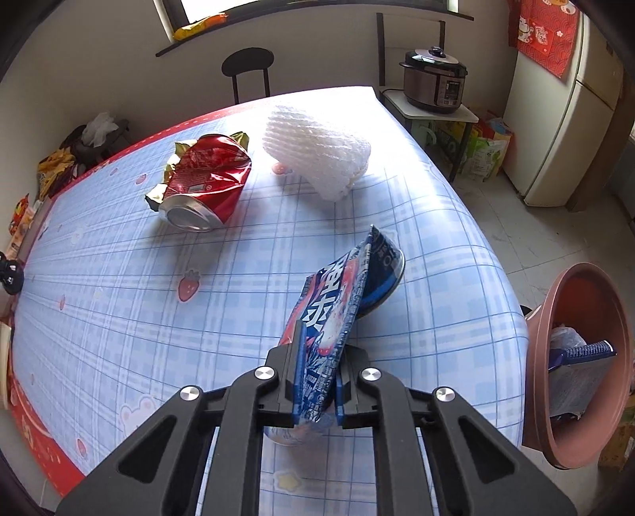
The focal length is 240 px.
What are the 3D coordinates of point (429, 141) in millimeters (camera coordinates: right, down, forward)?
(610, -658, 1093)

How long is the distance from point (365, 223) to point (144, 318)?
22.4 cm

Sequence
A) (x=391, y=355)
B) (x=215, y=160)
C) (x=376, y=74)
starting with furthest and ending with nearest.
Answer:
(x=376, y=74), (x=215, y=160), (x=391, y=355)

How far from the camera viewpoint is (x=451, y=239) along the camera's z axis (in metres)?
0.149

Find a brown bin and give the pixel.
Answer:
(575, 397)

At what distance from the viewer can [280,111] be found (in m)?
0.195

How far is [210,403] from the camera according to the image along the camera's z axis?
65 millimetres

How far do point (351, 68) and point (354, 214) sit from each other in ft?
3.884

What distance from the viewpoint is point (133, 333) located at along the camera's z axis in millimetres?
183

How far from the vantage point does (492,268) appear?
0.428 feet

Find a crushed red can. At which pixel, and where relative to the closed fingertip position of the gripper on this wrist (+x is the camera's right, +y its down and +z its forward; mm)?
(206, 186), offset (-106, -111, 81)

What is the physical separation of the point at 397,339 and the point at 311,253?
94 mm

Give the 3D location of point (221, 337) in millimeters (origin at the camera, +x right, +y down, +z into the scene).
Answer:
(-72, 56, 171)

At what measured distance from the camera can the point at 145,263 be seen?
0.222m

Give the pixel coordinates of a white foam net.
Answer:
(317, 155)

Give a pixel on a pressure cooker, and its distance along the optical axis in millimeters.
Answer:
(434, 79), 658 millimeters

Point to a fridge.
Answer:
(563, 103)

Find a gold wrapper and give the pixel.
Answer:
(169, 174)

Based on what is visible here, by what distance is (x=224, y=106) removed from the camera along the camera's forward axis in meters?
1.015

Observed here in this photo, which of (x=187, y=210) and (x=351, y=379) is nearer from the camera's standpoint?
(x=351, y=379)

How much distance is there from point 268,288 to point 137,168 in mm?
396

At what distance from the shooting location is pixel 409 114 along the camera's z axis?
80.5 cm

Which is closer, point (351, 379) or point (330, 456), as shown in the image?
point (351, 379)
